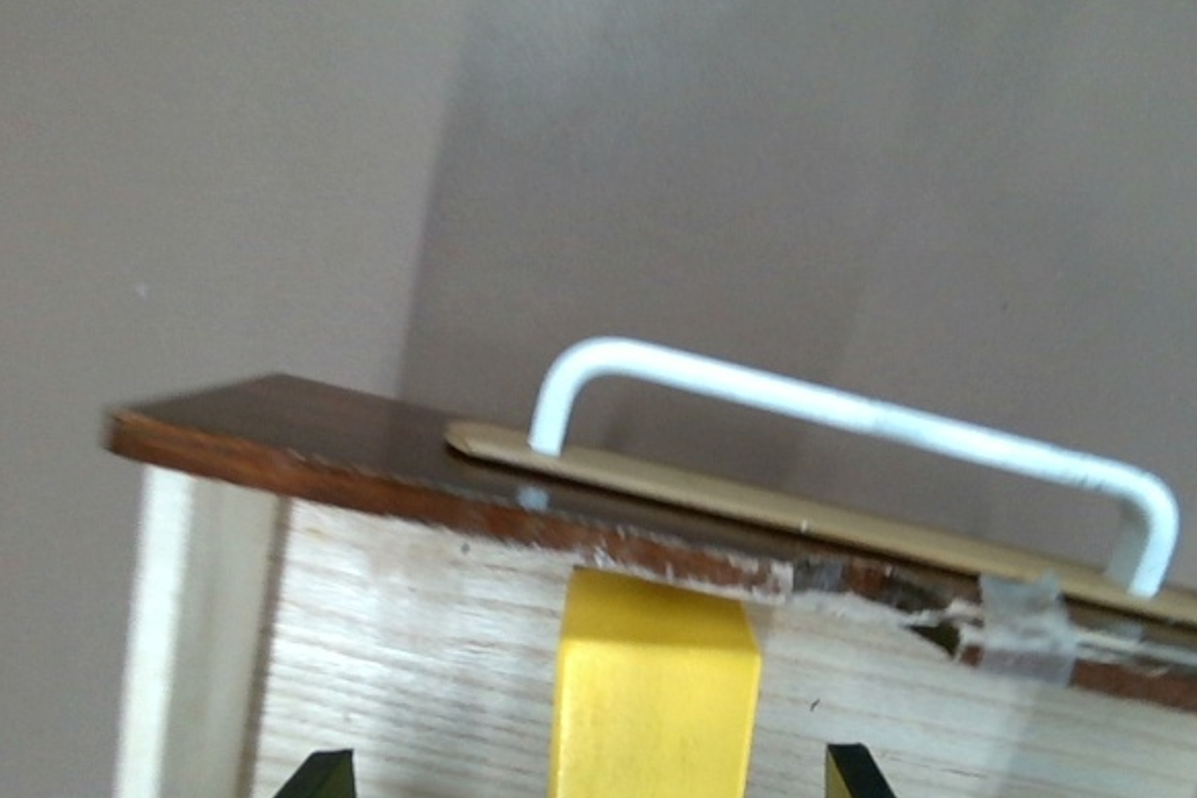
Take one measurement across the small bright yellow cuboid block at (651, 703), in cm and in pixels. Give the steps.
True span ≈ 4.6 cm
Edges: (556, 691), (752, 716)
Apparent span = √((752 − 556)² + (716 − 691)²) = 198 px
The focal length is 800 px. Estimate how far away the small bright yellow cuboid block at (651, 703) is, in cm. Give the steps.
Distance from the camera = focal length × true span / apparent span = 800 × 4.6 / 198 = 18.6 cm
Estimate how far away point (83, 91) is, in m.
0.296
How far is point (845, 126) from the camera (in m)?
0.302
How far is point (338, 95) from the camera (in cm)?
29.7
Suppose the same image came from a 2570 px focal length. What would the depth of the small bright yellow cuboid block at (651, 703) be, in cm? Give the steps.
Distance from the camera = focal length × true span / apparent span = 2570 × 4.6 / 198 = 59.7 cm
